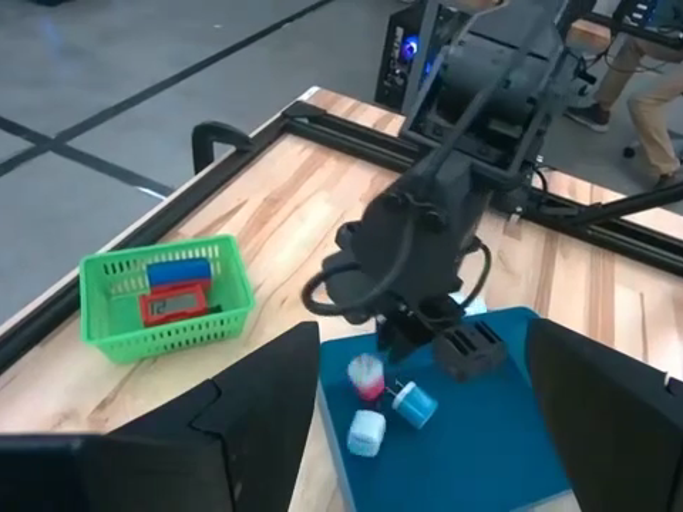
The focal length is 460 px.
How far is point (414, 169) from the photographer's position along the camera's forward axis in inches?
9.94

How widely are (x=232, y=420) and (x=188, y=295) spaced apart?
18.44 inches

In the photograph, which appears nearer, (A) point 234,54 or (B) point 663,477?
(B) point 663,477

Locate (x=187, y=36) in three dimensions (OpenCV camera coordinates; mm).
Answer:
(-1031, -1485, 3223)

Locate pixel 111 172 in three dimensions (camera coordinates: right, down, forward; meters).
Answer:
(-0.990, -0.362, 2.104)

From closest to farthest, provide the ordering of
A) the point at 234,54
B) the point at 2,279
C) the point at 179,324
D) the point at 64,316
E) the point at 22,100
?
the point at 179,324, the point at 64,316, the point at 2,279, the point at 22,100, the point at 234,54

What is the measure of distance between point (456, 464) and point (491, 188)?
28.7 cm

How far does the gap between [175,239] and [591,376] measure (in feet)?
1.94

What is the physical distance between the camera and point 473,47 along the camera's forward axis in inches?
11.13

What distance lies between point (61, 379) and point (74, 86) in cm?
261.6

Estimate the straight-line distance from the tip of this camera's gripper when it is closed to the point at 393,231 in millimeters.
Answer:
158

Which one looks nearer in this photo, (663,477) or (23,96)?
(663,477)

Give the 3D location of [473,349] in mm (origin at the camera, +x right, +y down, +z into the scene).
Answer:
(97, 68, 328)

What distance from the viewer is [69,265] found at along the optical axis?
1709 mm

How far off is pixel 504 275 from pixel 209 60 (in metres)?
2.91

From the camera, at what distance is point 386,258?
27.1 centimetres

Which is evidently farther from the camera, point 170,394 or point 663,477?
point 170,394

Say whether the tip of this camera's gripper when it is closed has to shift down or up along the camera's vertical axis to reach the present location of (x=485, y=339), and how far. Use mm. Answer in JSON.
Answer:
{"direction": "down", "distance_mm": 42}

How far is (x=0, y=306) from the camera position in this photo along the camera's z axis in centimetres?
156.0

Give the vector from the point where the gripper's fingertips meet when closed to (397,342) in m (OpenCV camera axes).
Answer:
(0.029, 0.055, 0.291)

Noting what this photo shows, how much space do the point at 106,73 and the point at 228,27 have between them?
3.509 ft

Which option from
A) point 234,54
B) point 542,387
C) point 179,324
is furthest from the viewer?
point 234,54

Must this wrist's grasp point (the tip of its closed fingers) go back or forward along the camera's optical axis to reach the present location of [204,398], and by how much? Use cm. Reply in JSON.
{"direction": "back", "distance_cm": 3.8}

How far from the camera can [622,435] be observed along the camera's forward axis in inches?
2.58

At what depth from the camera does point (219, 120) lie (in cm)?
252.1

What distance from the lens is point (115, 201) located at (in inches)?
77.80

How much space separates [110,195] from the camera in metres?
2.00
